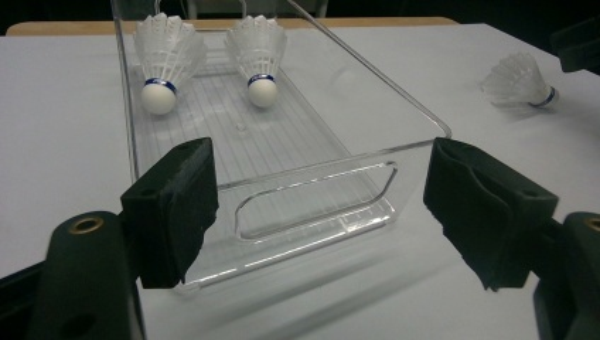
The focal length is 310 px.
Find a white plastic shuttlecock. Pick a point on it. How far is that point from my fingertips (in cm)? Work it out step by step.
Where the fingertips would meet: at (327, 175), depth ≈ 11.2 cm
White plastic shuttlecock: at (169, 44), depth ≈ 25.5 cm
Forward = object depth - fingertip depth = 25.5 - 11.2 = 14.3 cm
Right of the fingertips ≈ -11.9 cm
Down from the fingertips ≈ -10.7 cm
Total distance = √(forward² + right² + down²) = √(14.3² + (-11.9)² + (-10.7)²) = 21.5 cm
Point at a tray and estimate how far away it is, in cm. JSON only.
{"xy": [316, 155], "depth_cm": 25.5}
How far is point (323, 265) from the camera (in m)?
0.184
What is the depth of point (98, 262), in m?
0.058
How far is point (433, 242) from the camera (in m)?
0.208
